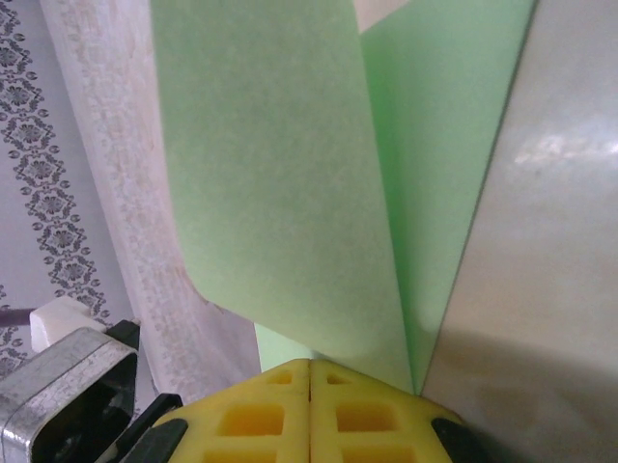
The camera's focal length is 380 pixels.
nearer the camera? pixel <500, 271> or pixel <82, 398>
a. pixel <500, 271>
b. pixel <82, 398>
a
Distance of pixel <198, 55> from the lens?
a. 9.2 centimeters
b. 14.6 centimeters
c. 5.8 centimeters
c
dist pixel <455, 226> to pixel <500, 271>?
0.9 centimeters.
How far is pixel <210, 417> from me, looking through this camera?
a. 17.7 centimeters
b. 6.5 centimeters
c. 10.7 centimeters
b
